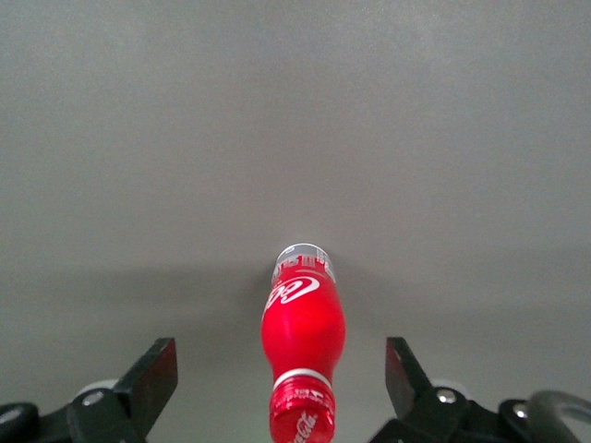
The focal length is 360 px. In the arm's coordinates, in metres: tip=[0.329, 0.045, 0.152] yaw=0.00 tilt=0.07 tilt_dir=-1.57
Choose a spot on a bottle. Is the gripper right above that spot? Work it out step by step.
Bottle: pixel (302, 365)
Where the gripper would land: (284, 286)
Error right in the image: about 0.010 m
Error up in the image: about -0.016 m
Image right, in the arm's axes = (cos(yaw), sin(yaw)) = (cos(0.00), sin(0.00)) = (1.000, 0.000)
Image up, in the arm's axes = (-sin(yaw), cos(yaw)) = (0.000, 1.000)
Move = error right * image right + error up * image up = 0.010 * (1.000, 0.000) + (-0.016) * (0.000, 1.000) = (0.010, -0.016) m
Goal = tip + move = (0.329, 0.045) + (0.010, -0.016) = (0.339, 0.029) m
Length of the move = sqrt(0.010^2 + (-0.016)^2) = 0.019 m
Lined up (within 0.02 m)? 0.019 < 0.02, so yes
